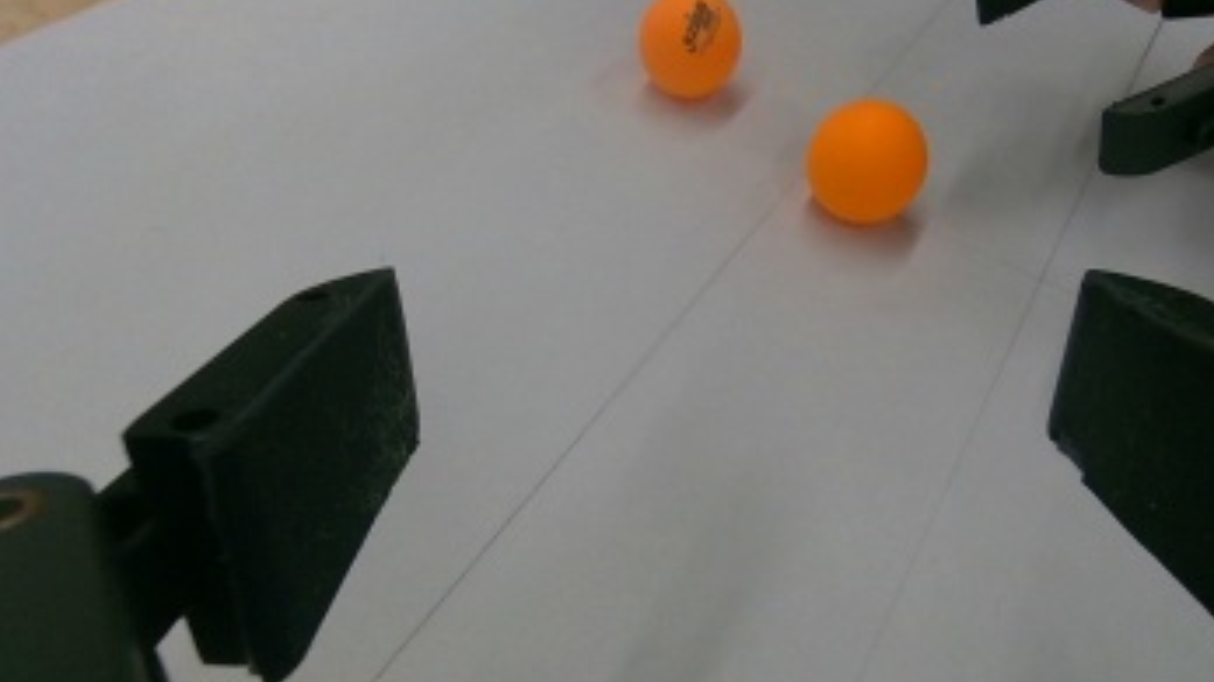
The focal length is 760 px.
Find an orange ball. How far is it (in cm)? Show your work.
Position in the image: (687, 29)
Edge pixels: (641, 41), (739, 41)
Span in the image = 739 − 641 = 98 px
Real span ≈ 3.7 cm
Distance from the camera = focal length × real span ÷ span in the image = 760 × 3.7 ÷ 98 = 28.7 cm
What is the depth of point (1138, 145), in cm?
19.8
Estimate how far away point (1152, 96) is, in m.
0.192
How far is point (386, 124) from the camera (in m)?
0.285
